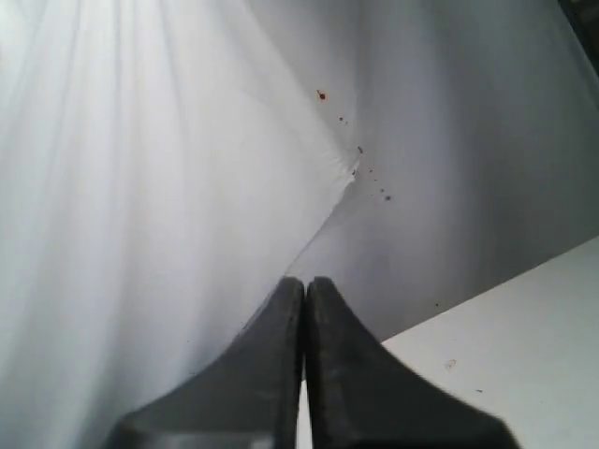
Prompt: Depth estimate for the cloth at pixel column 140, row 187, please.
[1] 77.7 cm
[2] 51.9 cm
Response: [1]

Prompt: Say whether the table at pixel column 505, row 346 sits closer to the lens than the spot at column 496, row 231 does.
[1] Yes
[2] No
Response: [1]

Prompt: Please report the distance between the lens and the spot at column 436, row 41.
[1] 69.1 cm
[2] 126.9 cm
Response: [1]

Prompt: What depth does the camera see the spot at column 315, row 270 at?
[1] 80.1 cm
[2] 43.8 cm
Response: [1]

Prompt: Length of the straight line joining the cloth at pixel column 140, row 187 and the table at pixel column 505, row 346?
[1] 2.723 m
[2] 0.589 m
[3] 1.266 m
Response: [2]

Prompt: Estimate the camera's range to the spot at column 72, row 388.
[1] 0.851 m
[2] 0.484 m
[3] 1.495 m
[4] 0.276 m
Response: [1]

